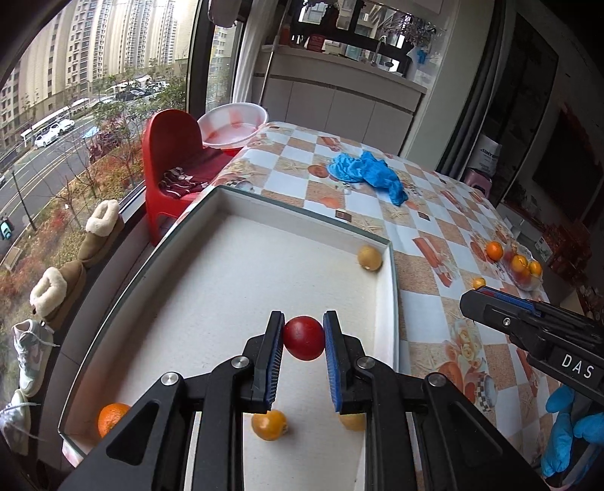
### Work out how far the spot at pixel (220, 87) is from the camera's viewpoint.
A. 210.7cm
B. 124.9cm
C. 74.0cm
B

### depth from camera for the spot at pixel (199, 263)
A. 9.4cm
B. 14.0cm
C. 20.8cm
C

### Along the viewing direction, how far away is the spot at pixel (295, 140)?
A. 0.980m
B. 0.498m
B

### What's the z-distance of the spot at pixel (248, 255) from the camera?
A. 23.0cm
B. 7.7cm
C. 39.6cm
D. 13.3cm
A

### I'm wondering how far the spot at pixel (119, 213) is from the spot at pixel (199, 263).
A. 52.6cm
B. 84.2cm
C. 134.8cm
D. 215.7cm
B

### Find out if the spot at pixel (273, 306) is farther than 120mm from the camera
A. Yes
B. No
A

